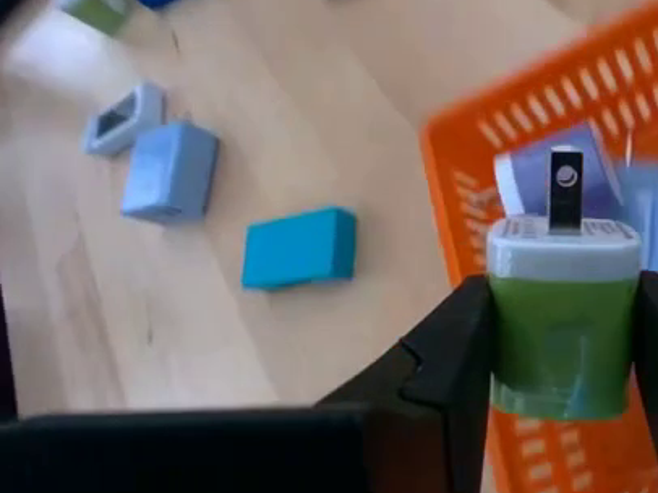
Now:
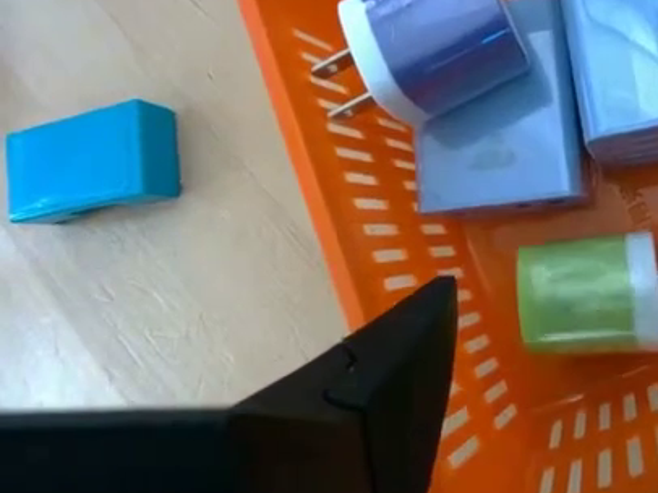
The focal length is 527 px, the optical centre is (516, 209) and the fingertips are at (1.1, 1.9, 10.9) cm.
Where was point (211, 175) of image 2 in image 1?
[376, 266]
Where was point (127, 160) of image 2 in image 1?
[323, 252]
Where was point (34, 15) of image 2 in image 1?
[276, 143]
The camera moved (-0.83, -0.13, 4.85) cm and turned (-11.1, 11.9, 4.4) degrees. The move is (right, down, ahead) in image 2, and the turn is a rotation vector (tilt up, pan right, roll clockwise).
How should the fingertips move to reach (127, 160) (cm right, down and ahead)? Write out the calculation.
Match in image 1: (323, 252)
Lens distortion: small
With the camera's turn undone = (323, 252) rotated by (11.1, -11.9, -4.4) degrees = (187, 169)
Disparity in x = 187 - 127 = 60 px
Pixels from centre = 187 - 516 = -329 px
Depth = (focal length * move right - pixels from centre * move ahead) / disparity = (527 * (-0.83) - (-329) * 4.85) / 60 = (-437.41 - (-1595.65)) / 60 = 1158.24 / 60 = 19.3 cm
Right of the camera ≈ -14.4 cm
Down from the camera ≈ -1.8 cm
From the fingertips = (right, down, depth) - fingertips = (-14.4, -1.8, 19.3) - (1.1, 1.9, 10.9) = (-15.5, -3.7, 8.4) cm
If I closed now, would that point be between the fingertips? no
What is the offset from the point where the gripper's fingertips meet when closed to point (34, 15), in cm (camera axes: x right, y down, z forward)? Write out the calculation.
Match in image 1: (276, 143)
Lens distortion: small
With the camera's turn undone = (276, 143) rotated by (11.1, -11.9, -4.4) degrees = (102, 46)
Disparity in x = 102 - 34 = 68 px
Pixels from centre = 102 - 516 = -414 px
Depth = (focal length * move right - pixels from centre * move ahead) / disparity = (527 * (-0.83) - (-414) * 4.85) / 68 = (-437.41 - (-2007.9)) / 68 = 1570.49 / 68 = 23.1 cm
Right of the camera ≈ -21.3 cm
Down from the camera ≈ -8.6 cm
From the fingertips = (right, down, depth) - fingertips = (-21.3, -8.6, 23.1) - (1.1, 1.9, 10.9) = (-22.4, -10.5, 12.2) cm
If I closed now, would that point be between the fingertips? no
